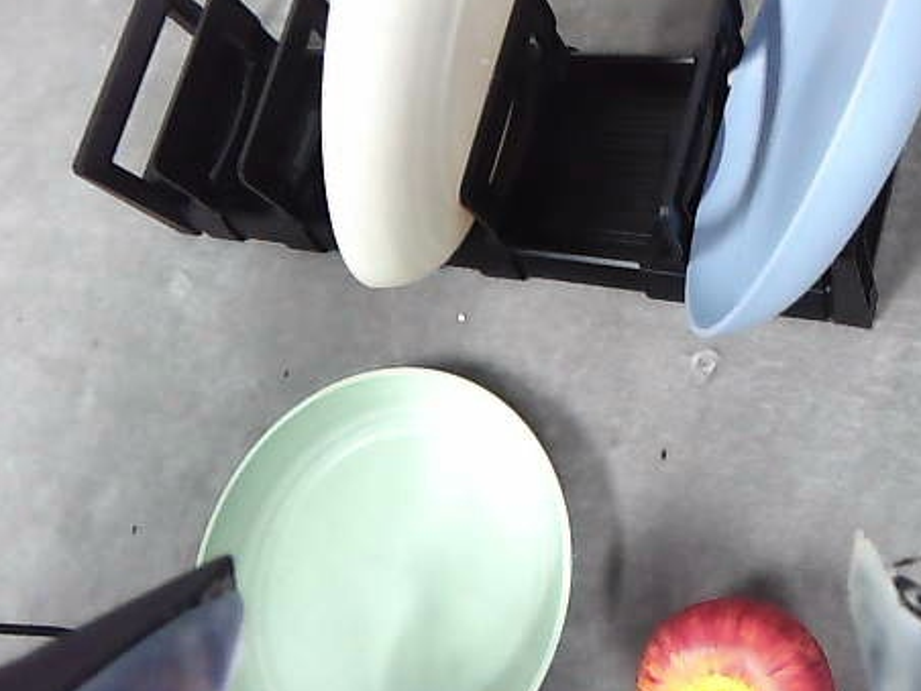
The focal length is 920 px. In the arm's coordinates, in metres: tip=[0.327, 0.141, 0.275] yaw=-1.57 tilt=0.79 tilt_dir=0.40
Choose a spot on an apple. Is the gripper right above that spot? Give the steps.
Apple: pixel (734, 677)
Where the gripper would land: (763, 671)
Gap right in the picture ≈ -0.010 m
Gap up in the picture ≈ -0.002 m
Picture right, in the arm's axes = (cos(yaw), sin(yaw)) = (cos(-1.57), sin(-1.57)) = (0.001, -1.000)
Picture up, in the arm's axes = (-sin(yaw), cos(yaw)) = (1.000, 0.001)
Move = gap right * picture right + gap up * picture up = -0.010 * (0.001, -1.000) + (-0.002) * (1.000, 0.001) = (-0.002, 0.010) m
Target = tip + move = (0.327, 0.141) + (-0.002, 0.010) = (0.325, 0.151) m
Length of the move = sqrt((-0.002)^2 + 0.010^2) = 0.010 m
Lined up (within 0.02 m)? 0.010 < 0.02, so yes
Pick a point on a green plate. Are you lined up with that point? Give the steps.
Green plate: pixel (390, 524)
Where the gripper would land: (763, 671)
Gap right in the picture ≈ -0.184 m
Gap up in the picture ≈ 0.075 m
Picture right, in the arm's axes = (cos(yaw), sin(yaw)) = (cos(-1.57), sin(-1.57)) = (0.001, -1.000)
Picture up, in the arm's axes = (-sin(yaw), cos(yaw)) = (1.000, 0.001)
Move = gap right * picture right + gap up * picture up = -0.184 * (0.001, -1.000) + 0.075 * (1.000, 0.001) = (0.075, 0.184) m
Target = tip + move = (0.327, 0.141) + (0.075, 0.184) = (0.402, 0.325) m
Length of the move = sqrt(0.075^2 + 0.184^2) = 0.199 m
Lined up (within 0.02 m)? 0.199 >= 0.02, so no
